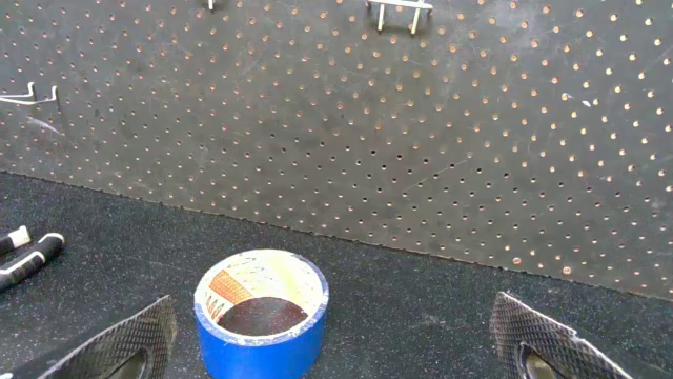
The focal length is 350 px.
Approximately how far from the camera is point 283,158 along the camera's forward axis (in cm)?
35.6

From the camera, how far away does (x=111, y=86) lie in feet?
1.172

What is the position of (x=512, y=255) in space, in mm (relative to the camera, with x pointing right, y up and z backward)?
(185, -65, -356)

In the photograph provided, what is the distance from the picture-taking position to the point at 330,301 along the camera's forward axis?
0.987 ft

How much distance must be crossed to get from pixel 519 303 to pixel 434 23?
0.862 ft

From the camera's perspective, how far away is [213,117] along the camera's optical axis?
13.84 inches

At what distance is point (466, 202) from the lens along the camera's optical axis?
0.342m

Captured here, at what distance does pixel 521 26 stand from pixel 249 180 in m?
0.288

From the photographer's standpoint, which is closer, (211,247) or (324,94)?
(324,94)

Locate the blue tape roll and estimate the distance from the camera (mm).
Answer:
(261,315), 277 mm

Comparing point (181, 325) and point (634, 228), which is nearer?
point (181, 325)

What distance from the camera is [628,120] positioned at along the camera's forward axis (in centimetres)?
29.3

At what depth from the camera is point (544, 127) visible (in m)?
0.304

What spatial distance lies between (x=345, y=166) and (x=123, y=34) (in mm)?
253

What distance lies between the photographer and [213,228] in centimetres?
37.3

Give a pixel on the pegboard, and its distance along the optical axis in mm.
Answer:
[442, 137], 321 mm

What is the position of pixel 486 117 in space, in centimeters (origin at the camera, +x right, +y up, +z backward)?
(13.6, 6.8, -30.8)

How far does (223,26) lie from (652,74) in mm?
365

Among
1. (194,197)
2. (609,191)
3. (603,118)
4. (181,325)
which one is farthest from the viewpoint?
(194,197)
